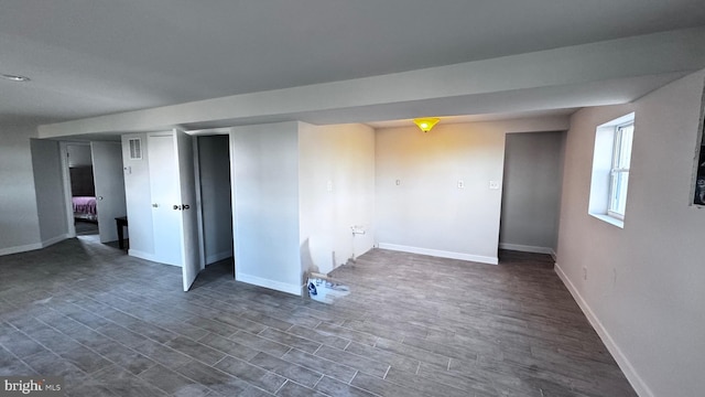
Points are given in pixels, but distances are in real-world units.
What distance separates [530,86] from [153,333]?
3.78m

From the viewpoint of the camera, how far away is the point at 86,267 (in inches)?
172

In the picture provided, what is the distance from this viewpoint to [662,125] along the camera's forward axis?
186 cm

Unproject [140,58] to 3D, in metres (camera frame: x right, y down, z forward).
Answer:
(-1.54, -1.01, 2.02)

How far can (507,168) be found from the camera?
533cm

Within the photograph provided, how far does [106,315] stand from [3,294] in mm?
1718

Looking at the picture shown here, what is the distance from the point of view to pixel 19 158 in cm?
511

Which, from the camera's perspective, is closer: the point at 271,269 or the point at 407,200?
the point at 271,269

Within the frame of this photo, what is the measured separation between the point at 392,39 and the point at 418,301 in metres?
2.73

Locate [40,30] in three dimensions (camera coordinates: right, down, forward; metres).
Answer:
(-1.78, -0.96, 1.59)

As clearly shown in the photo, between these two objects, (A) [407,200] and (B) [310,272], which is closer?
(B) [310,272]

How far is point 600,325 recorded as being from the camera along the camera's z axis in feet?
8.40

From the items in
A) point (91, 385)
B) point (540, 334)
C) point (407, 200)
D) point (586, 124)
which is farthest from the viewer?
point (407, 200)

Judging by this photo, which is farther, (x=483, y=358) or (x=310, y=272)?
(x=310, y=272)

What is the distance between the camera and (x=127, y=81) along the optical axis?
2514 mm

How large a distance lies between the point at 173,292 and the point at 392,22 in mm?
3825

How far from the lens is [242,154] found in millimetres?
3686

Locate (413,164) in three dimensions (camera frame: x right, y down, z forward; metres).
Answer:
(1.11, -0.61, 5.08)

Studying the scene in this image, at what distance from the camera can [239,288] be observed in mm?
3652

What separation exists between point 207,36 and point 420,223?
169 inches

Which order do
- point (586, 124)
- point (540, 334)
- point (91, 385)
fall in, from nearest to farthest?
point (91, 385) < point (540, 334) < point (586, 124)

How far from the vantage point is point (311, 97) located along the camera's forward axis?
2.65 m

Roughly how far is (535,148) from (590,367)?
397cm
